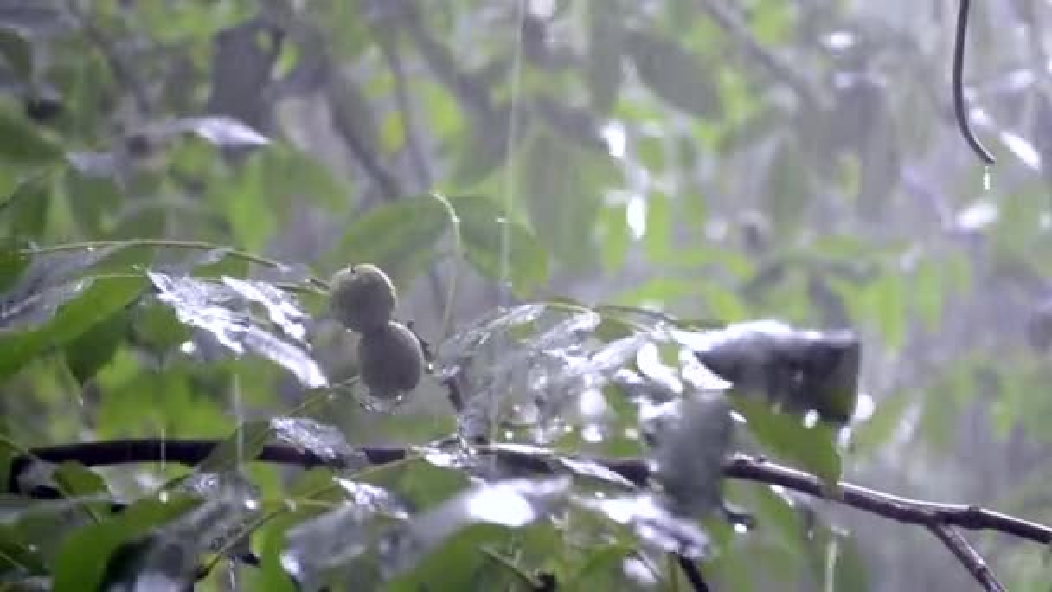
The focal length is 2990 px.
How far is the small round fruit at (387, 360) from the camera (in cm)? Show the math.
Opposite edges: (391, 320), (391, 398)
Physical size: about 4.8 cm
Size in the image = 398 - 320 = 78 px
Distance = focal length * physical size / size in the image = 2990 * 4.8 / 78 = 184.0 cm
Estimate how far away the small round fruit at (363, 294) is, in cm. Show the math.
Opposite edges: (363, 263), (363, 333)
Physical size: about 4.3 cm
Size in the image = 333 - 263 = 70 px
Distance = focal length * physical size / size in the image = 2990 * 4.3 / 70 = 183.7 cm
